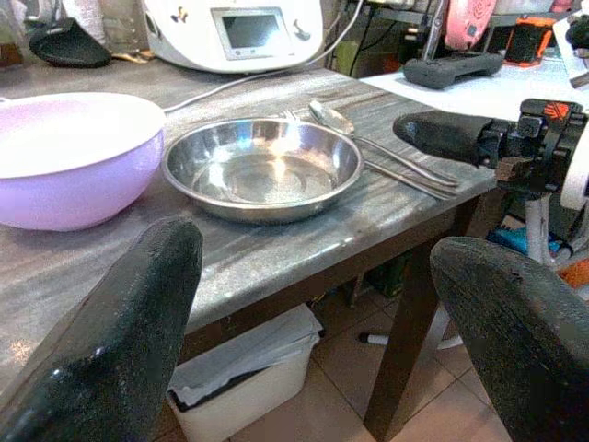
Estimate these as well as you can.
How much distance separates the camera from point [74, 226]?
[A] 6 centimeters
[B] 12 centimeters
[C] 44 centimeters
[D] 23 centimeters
[D]
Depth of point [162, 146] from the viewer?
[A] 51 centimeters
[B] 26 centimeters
[B]
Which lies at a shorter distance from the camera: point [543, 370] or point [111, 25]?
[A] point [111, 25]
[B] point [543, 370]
[B]
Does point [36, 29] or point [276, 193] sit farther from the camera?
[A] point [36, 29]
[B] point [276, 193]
[A]
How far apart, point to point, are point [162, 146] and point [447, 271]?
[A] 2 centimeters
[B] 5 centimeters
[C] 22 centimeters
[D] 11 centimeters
[C]
